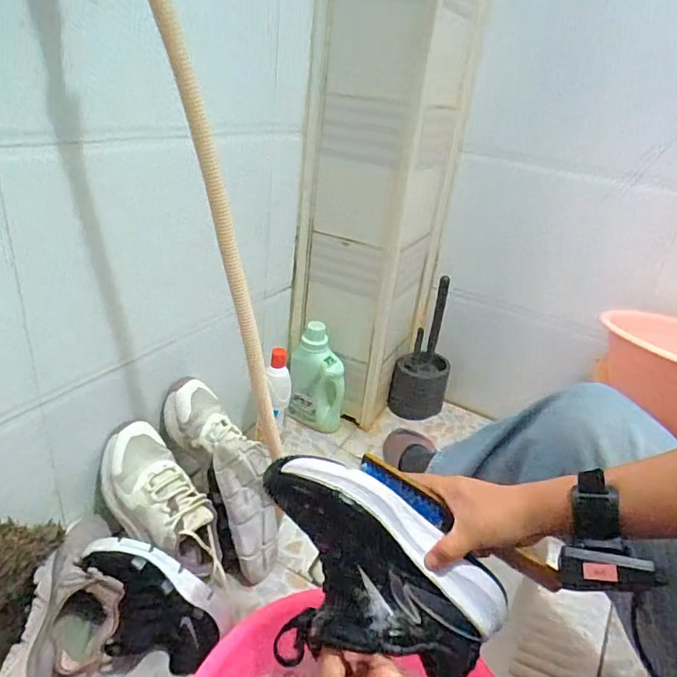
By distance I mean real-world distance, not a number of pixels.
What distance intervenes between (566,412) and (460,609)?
27.3 centimetres

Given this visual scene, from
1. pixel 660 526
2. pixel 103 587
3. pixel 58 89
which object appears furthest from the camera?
pixel 103 587

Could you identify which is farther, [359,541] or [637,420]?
[637,420]

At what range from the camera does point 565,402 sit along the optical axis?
0.619 metres

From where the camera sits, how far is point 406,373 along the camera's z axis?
3.831 ft

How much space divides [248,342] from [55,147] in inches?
11.73

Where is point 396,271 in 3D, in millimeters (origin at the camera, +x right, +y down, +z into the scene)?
(120, -137, 1051)

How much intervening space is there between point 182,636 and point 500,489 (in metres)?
0.472

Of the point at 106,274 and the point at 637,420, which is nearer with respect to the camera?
the point at 637,420

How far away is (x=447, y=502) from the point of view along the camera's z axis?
18.76 inches

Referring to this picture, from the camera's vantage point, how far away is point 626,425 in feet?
1.806

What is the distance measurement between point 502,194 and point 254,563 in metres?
0.837

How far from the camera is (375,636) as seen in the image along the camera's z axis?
1.402ft

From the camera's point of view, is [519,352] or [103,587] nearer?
[103,587]

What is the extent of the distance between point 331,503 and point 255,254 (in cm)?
71.2

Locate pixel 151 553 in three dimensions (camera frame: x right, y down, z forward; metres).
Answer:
(-0.243, 0.279, 0.659)

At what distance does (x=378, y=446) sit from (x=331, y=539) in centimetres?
67.5

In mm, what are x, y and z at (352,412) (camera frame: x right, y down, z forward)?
(33, 169, 1159)

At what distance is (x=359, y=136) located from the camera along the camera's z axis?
963mm

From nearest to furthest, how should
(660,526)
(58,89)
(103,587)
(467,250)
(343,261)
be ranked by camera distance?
(660,526)
(58,89)
(103,587)
(343,261)
(467,250)

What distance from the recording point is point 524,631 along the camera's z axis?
30.00 inches

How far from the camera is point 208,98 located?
926 millimetres

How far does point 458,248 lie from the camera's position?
3.762 feet
